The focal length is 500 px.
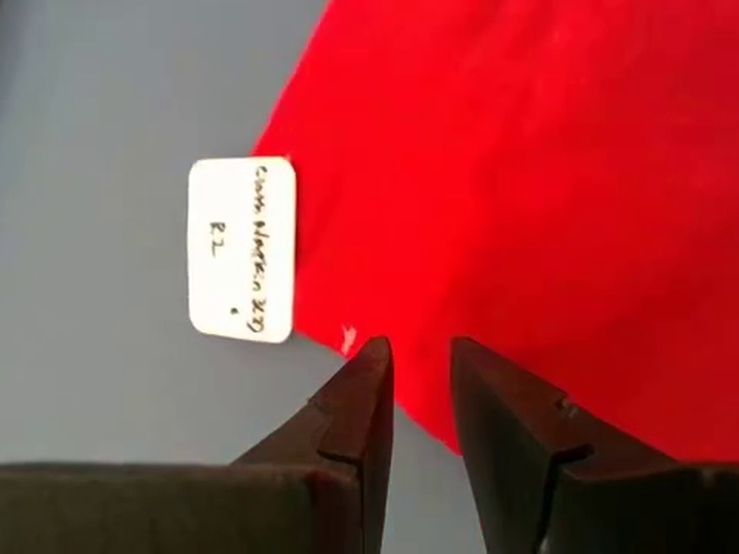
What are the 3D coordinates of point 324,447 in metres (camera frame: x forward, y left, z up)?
(0.061, 0.006, -0.021)

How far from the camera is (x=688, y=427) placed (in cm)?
10.4

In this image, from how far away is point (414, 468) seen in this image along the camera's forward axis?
130 mm

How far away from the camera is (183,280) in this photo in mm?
158

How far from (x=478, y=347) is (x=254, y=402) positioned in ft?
0.258

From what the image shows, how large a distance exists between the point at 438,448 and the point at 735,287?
7.6 centimetres

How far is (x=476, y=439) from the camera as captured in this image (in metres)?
0.087

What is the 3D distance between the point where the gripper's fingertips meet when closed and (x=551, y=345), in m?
0.032

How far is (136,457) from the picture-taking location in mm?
168

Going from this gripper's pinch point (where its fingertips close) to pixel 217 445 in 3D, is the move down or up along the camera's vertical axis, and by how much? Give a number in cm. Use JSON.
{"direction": "down", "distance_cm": 3.2}

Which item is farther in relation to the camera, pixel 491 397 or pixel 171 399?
pixel 171 399

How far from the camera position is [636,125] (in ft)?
0.351

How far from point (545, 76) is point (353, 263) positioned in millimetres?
65

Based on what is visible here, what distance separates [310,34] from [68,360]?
5.52 inches

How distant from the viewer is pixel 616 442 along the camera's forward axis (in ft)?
0.204

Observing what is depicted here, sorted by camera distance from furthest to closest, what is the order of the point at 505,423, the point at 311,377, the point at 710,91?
the point at 311,377 > the point at 710,91 > the point at 505,423

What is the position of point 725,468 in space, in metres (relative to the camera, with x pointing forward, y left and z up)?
(0.035, -0.026, -0.014)

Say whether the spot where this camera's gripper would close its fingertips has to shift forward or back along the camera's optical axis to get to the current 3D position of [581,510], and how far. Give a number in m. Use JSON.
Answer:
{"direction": "back", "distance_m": 0.058}

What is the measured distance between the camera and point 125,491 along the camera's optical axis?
1.38 inches

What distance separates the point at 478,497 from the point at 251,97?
0.399 feet

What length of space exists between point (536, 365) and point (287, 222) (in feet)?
0.247

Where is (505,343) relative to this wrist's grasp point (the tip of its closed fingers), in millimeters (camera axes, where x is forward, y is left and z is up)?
(9, -21, 4)

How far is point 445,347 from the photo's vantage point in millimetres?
124

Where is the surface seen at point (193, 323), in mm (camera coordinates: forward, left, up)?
(157, 56, -15)

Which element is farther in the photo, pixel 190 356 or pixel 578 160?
pixel 190 356

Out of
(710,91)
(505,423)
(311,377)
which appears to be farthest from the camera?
(311,377)

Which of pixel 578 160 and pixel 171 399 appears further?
pixel 171 399
